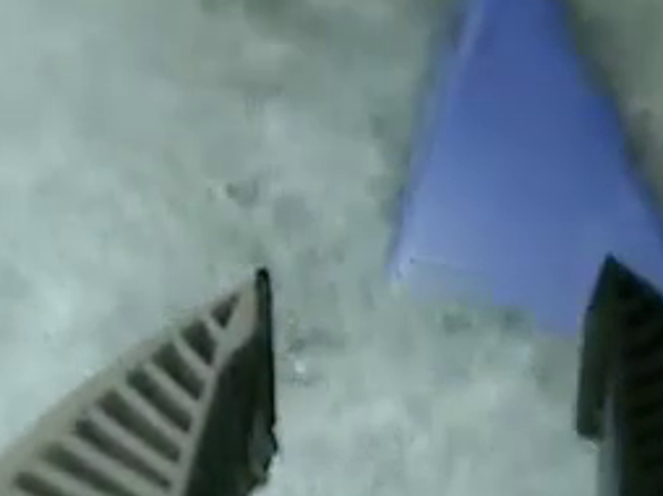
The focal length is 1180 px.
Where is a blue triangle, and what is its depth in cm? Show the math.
Position in the image: (528, 191)
Edge pixels: (400, 226), (617, 117)
Size in pixels = √((617 - 400)² + (226 - 117)²) = 243 px
Actual size ≈ 3.2 cm
Depth = focal length × actual size / size in pixels = 1180 × 3.2 / 243 = 15.5 cm
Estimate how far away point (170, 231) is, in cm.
16.2
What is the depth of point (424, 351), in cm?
16.5
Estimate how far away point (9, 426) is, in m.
0.172
